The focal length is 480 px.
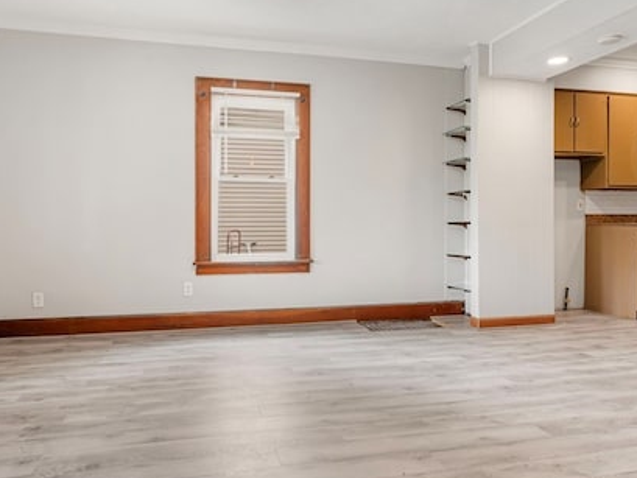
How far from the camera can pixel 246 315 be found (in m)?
4.49

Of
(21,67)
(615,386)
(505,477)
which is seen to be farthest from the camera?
(21,67)

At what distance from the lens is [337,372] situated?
10.4ft

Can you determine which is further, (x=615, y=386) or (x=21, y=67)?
(x=21, y=67)

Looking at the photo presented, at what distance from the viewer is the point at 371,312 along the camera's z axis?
15.8ft

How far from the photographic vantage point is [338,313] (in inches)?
186

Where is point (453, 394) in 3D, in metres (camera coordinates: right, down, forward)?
(0.76, 0.89, 2.81)

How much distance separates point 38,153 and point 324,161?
99.6 inches

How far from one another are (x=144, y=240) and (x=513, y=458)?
332 cm

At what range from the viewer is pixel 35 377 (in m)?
2.95

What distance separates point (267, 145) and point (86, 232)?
1.80 metres

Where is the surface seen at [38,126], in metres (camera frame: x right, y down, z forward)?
(-2.37, -0.95, 3.95)

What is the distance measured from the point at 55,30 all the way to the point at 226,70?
1.46 metres

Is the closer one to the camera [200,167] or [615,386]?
[615,386]

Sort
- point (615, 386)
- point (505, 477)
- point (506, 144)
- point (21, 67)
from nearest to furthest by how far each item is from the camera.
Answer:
point (505, 477)
point (615, 386)
point (21, 67)
point (506, 144)

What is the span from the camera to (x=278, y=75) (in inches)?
179

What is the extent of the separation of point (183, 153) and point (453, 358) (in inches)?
112

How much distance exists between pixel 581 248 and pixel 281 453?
4864 millimetres

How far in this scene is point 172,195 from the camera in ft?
14.0

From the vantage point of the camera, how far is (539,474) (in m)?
1.93

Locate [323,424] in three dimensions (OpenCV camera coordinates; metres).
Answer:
(0.02, 0.90, 2.35)

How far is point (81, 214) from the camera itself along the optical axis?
4.06m
